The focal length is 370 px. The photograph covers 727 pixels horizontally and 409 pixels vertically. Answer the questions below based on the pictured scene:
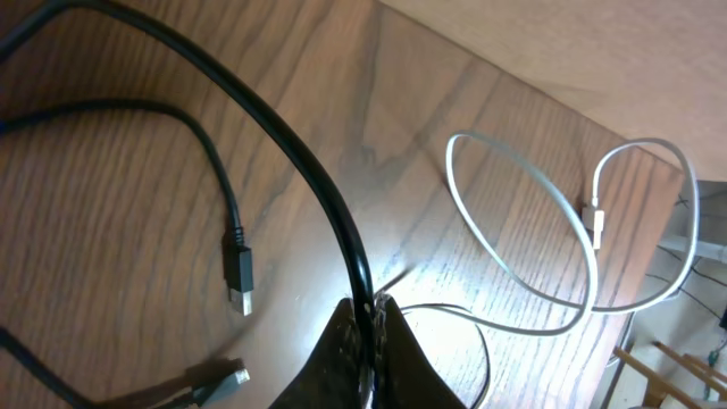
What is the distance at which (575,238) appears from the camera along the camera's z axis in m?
0.252

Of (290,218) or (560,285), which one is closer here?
(290,218)

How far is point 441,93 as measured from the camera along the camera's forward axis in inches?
8.12

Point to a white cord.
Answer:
(592, 222)

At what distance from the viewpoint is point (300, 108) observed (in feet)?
0.608

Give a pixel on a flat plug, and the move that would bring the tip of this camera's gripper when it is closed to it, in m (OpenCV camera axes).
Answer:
(237, 283), offset (-0.061, 0.005, 0.088)

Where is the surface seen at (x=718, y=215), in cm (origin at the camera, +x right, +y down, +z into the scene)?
(143.2, 5.1, 146.0)

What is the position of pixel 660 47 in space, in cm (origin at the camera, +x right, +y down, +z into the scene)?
(12.4, -6.4, 15.0)

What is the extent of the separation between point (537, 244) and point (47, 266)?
0.270 m

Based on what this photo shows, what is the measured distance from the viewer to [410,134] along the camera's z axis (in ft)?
0.672

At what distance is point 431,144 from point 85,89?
16.8 cm

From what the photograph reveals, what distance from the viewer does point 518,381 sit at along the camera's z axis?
0.843 ft

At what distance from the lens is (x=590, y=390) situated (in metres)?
0.280

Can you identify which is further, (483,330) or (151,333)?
(483,330)

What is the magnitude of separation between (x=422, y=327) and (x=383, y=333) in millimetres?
165

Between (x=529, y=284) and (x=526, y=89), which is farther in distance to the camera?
(x=529, y=284)

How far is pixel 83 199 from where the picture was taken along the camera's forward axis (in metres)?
0.164

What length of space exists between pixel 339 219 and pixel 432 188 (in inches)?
5.36

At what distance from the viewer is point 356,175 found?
19.9 centimetres
